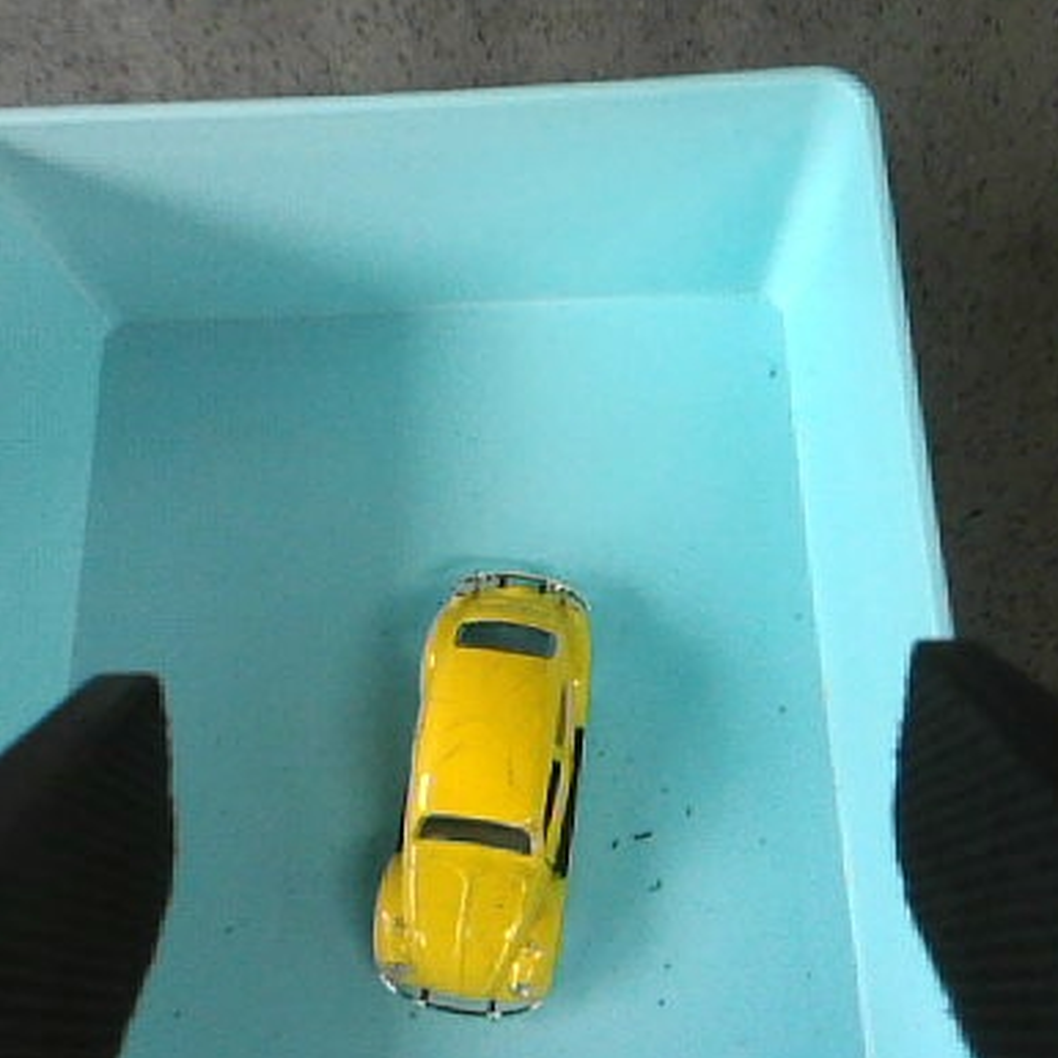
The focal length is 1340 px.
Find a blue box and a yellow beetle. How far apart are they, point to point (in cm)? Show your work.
Blue box: at (886, 350), depth ≈ 32.4 cm
Yellow beetle: at (493, 795), depth ≈ 34.0 cm
Difference across the image ≈ 14.7 cm
Depth difference = 34.0 - 32.4 = 1.6 cm
Straight-line distance = √(difference across the image² + depth difference²) = √(14.7² + 1.6²) = 14.8 cm
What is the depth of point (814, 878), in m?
0.370
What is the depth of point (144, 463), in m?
0.422
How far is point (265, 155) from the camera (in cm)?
35.4
